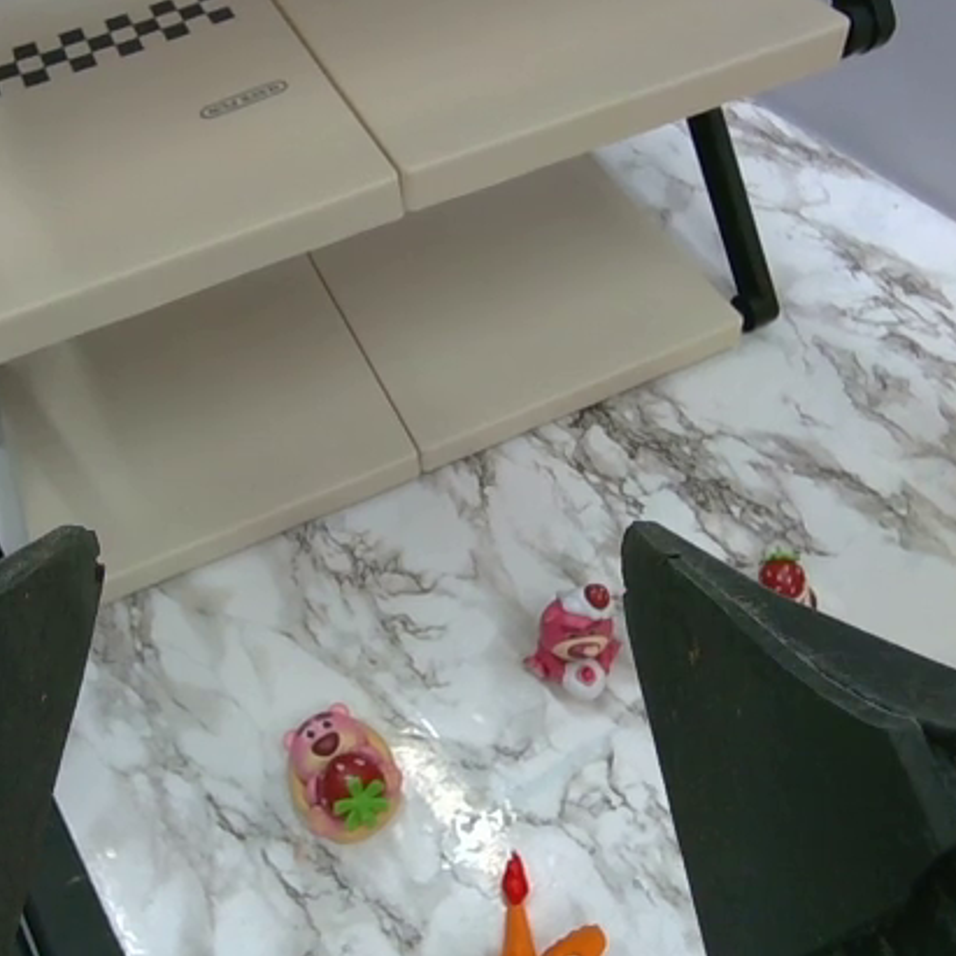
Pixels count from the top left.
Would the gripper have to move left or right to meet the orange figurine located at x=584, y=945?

right

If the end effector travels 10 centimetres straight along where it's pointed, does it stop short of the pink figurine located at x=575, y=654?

yes

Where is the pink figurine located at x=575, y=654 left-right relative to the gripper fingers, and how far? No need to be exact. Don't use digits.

ten centimetres right

